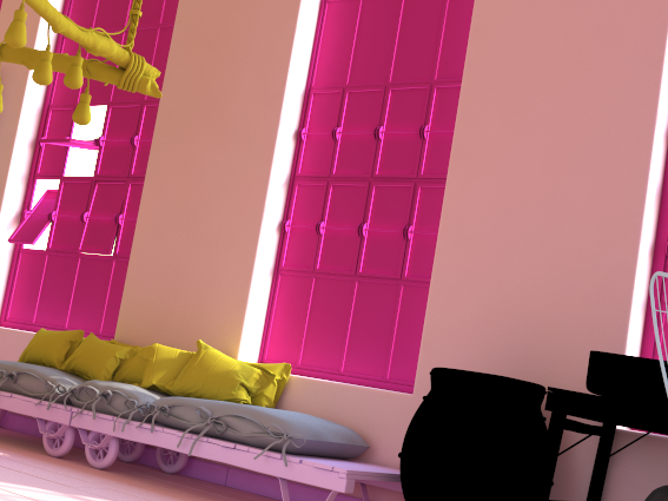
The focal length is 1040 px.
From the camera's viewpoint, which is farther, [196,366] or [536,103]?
[196,366]

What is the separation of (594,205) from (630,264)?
355mm

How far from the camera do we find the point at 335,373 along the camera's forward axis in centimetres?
612

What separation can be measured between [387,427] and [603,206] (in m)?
1.60

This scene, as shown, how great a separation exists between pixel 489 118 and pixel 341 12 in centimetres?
152

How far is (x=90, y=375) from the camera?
6.26 m

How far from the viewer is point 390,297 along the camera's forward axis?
6.03 m

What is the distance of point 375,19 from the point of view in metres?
6.51

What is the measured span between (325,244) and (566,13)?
192 cm

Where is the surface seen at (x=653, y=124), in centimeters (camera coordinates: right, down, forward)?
(153, -61, 515)

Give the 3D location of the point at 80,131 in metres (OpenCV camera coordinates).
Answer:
(-3.45, -1.62, 14.08)

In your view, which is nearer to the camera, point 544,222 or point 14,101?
point 544,222

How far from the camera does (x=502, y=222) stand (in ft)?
18.0

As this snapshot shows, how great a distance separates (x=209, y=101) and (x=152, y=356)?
1820 millimetres

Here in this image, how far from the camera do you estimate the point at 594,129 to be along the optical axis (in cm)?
531

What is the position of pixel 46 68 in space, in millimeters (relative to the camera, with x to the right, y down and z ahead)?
(-1432, -904, 5134)

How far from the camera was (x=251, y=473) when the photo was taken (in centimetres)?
602

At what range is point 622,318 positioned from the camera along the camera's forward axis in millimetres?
5029

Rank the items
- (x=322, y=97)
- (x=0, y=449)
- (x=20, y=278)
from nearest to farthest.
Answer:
(x=0, y=449) → (x=322, y=97) → (x=20, y=278)

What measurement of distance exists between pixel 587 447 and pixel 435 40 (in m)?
2.56

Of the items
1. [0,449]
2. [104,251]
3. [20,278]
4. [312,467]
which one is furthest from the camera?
[20,278]

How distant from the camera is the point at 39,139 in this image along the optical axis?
808 cm
